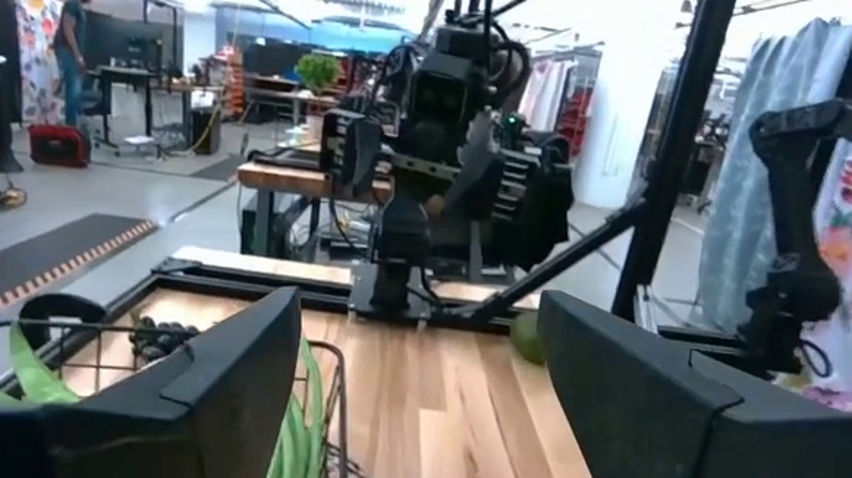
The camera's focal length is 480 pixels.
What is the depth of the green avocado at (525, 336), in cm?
68.6
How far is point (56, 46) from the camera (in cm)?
473.5
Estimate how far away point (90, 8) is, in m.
4.851
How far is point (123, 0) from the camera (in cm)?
491.5
